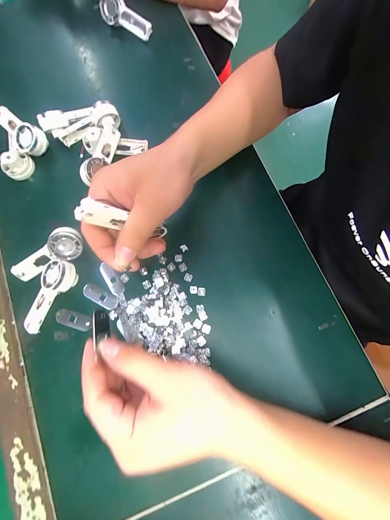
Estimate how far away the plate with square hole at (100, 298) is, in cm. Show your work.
Endpoints: (83, 287), (117, 306)
Real span ≈ 5.1 cm
Span in pixels = sqrt((117 - 83)^2 + (306 - 287)^2) = 39 px
Focal length ≈ 230 px
Depth = focal length * real span / span in pixels = 230 * 5.1 / 39 = 30.1 cm
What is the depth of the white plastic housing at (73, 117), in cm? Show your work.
Endpoints: (41, 128), (112, 104)
Real span ≈ 11.2 cm
Span in pixels = sqrt((112 - 41)^2 + (128 - 104)^2) = 75 px
Depth = focal length * real span / span in pixels = 230 * 11.2 / 75 = 34.3 cm
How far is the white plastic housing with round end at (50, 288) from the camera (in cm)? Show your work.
Endpoints: (72, 263), (23, 326)
Real span ≈ 10.0 cm
Span in pixels = sqrt((72 - 23)^2 + (326 - 263)^2) = 80 px
Depth = focal length * real span / span in pixels = 230 * 10.0 / 80 = 28.8 cm
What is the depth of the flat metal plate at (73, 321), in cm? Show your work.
Endpoints: (55, 314), (91, 326)
Real span ≈ 4.9 cm
Span in pixels = sqrt((91 - 55)^2 + (326 - 314)^2) = 38 px
Depth = focal length * real span / span in pixels = 230 * 4.9 / 38 = 29.7 cm
